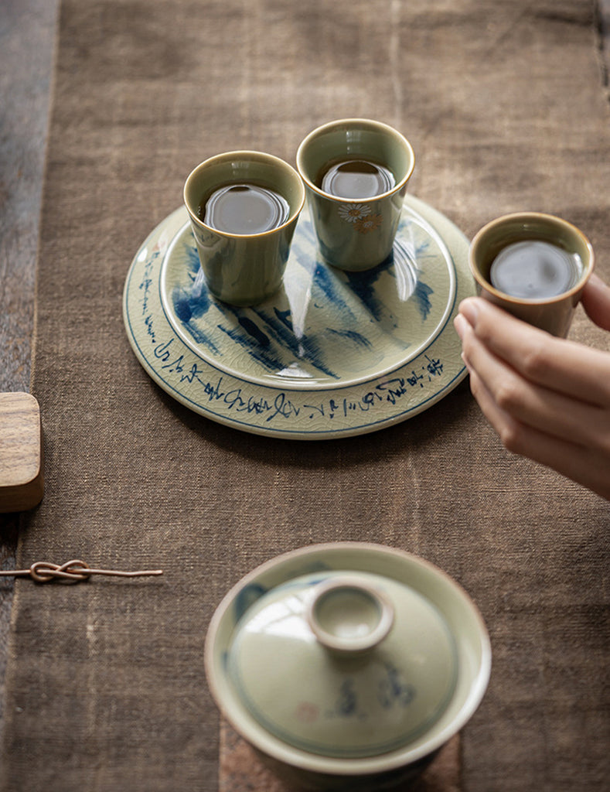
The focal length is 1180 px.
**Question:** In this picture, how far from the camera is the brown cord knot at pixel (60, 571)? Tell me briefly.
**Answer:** Estimated at 0.539 m.

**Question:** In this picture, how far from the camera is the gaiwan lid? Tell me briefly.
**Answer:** Estimated at 0.450 m.

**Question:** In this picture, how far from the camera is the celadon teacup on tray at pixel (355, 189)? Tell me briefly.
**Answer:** Estimated at 0.596 m.

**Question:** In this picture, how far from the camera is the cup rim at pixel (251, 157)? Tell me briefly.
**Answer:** Estimated at 0.596 m.

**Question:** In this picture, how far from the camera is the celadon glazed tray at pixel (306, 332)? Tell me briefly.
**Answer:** Estimated at 0.595 m.

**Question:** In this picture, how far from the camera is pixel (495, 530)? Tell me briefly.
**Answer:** Estimated at 0.550 m.

